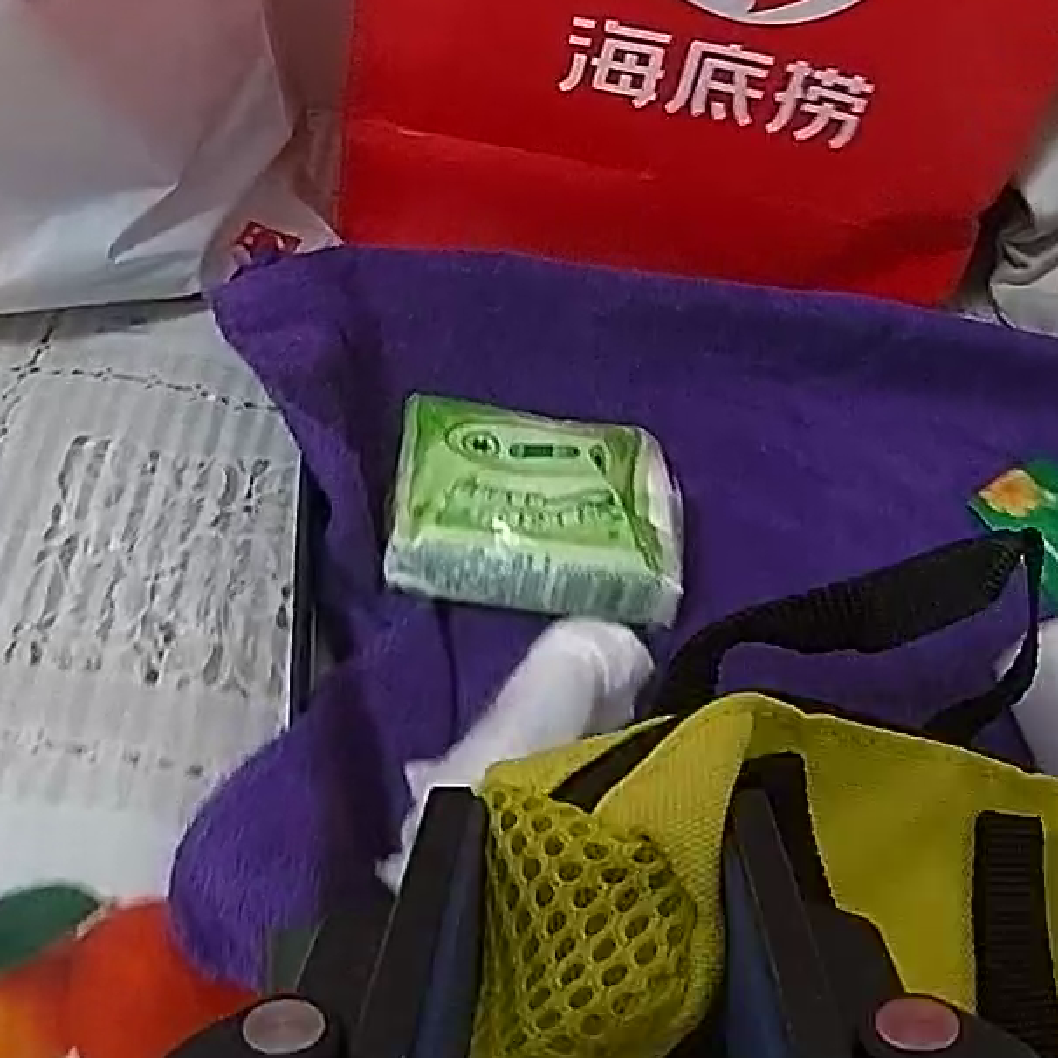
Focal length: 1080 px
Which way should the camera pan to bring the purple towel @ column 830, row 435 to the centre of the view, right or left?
right

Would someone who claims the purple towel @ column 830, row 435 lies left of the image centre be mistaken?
yes

